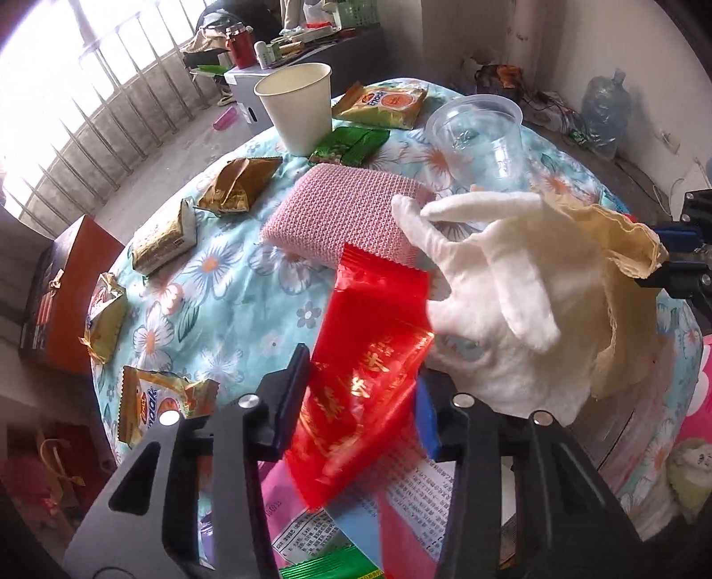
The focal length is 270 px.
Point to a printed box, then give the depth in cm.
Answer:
[418, 485], 8.6 cm

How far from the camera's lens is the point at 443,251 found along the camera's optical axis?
12.7 centimetres

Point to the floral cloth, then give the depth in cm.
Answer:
(222, 285), 19.3 cm

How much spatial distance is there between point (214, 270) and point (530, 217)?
21.6 centimetres

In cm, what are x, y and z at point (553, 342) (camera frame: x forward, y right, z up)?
(8.3, 7.4, -2.2)

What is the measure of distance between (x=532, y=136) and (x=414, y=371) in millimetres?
296

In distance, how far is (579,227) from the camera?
0.305ft

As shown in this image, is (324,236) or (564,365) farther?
(324,236)

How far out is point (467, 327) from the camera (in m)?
0.109

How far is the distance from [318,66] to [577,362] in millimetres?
305

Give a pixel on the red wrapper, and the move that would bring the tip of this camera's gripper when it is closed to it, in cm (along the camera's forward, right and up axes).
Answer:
[361, 378], offset (-2.3, 0.1, -0.4)

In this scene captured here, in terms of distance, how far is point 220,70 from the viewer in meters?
0.854

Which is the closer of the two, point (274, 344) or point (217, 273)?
point (274, 344)

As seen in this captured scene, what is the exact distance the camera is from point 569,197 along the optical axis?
0.617ft

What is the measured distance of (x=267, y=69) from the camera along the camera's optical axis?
0.639m

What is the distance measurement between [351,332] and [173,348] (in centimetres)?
16.5

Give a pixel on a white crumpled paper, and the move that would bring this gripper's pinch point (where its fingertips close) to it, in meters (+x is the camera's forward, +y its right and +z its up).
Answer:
[502,312], offset (-0.030, 0.059, 0.023)

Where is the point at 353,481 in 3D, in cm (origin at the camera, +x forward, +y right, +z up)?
(9.8, -0.2, -8.7)

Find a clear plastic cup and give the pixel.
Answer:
(481, 133)

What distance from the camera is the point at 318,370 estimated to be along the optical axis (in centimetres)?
11.2

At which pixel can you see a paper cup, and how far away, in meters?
[298,106], 0.199 meters

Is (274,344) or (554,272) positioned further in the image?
(274,344)

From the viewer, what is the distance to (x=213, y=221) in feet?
0.780
